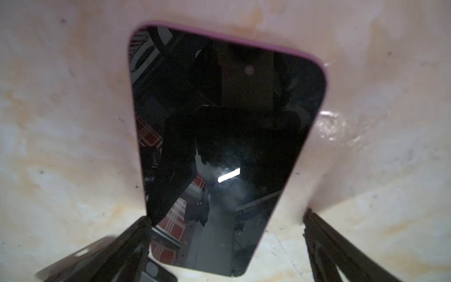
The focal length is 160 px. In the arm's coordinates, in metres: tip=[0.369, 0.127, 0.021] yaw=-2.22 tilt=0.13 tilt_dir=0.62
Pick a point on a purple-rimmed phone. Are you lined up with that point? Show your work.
Purple-rimmed phone: pixel (227, 122)
Going straight down, the gripper lands at: (228, 213)
Gap right in the image ≈ -0.001 m
Gap up in the image ≈ 0.061 m
Image right, in the arm's axes = (cos(yaw), sin(yaw)) = (cos(-2.22), sin(-2.22)) = (-0.605, -0.797)
Image up, in the arm's axes = (-sin(yaw), cos(yaw)) = (0.797, -0.605)
Move = gap right * image right + gap up * image up = -0.001 * (-0.605, -0.797) + 0.061 * (0.797, -0.605) = (0.049, -0.036) m
New position = tip + move = (0.369, 0.127) + (0.049, -0.036) = (0.418, 0.091) m
Length of the move = sqrt(0.049^2 + (-0.036)^2) = 0.061 m
Lined up (within 0.02 m)? 0.061 >= 0.02, so no
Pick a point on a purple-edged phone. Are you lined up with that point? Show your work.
Purple-edged phone: pixel (227, 146)
Going straight down, the gripper lands at: (228, 213)
Gap right in the image ≈ -0.001 m
Gap up in the image ≈ 0.048 m
Image right, in the arm's axes = (cos(yaw), sin(yaw)) = (cos(-2.22), sin(-2.22)) = (-0.605, -0.797)
Image up, in the arm's axes = (-sin(yaw), cos(yaw)) = (0.797, -0.605)
Move = gap right * image right + gap up * image up = -0.001 * (-0.605, -0.797) + 0.048 * (0.797, -0.605) = (0.039, -0.028) m
New position = tip + move = (0.369, 0.127) + (0.039, -0.028) = (0.408, 0.099) m
Length of the move = sqrt(0.039^2 + (-0.028)^2) = 0.048 m
Lined up (within 0.02 m)? 0.048 >= 0.02, so no
